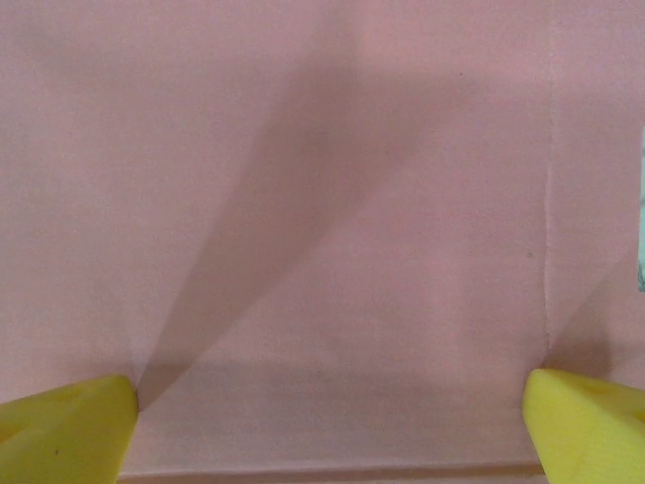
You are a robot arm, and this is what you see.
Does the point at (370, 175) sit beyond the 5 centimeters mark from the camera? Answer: Yes.
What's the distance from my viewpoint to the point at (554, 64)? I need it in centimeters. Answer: 8.9 centimeters.
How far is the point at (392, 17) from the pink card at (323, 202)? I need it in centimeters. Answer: 4.5 centimeters.
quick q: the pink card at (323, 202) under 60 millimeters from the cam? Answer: No.
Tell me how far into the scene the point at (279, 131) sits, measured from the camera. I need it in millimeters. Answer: 91 millimeters.
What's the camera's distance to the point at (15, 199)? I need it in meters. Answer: 0.092 meters.
